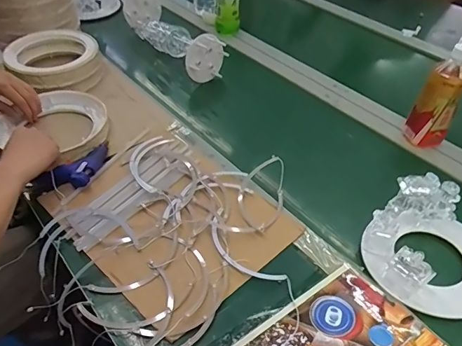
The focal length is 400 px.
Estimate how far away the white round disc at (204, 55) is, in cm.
91.7
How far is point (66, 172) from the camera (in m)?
0.681
